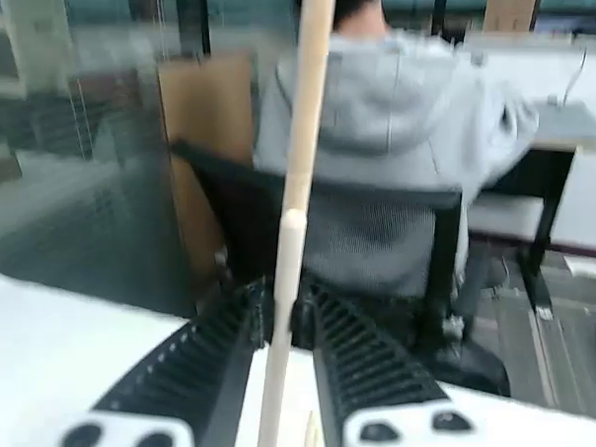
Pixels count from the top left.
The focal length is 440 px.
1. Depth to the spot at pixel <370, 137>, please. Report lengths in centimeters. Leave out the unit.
69.3
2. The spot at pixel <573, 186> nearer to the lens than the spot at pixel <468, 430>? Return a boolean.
false
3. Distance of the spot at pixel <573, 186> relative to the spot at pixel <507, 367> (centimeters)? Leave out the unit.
100.4
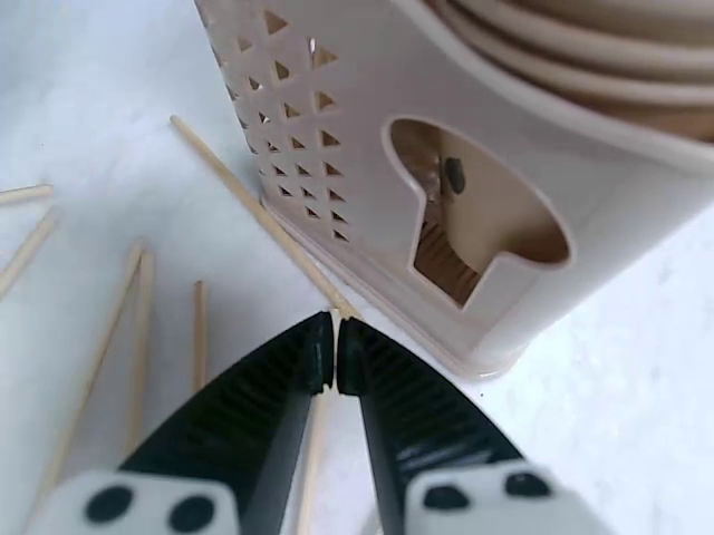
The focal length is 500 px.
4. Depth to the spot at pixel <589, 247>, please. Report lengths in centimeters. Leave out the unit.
10.3
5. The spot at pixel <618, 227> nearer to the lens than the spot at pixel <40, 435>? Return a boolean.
true
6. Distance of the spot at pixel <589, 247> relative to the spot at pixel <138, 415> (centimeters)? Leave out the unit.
18.2
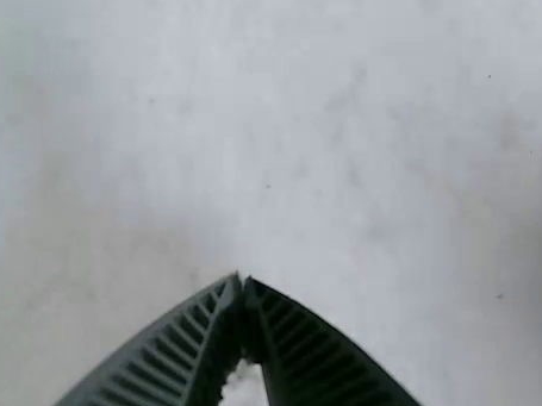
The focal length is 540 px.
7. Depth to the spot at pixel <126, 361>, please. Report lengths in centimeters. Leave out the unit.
9.7
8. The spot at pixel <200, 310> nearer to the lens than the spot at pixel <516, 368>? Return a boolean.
true
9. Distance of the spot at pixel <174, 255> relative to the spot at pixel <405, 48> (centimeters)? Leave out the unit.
9.6
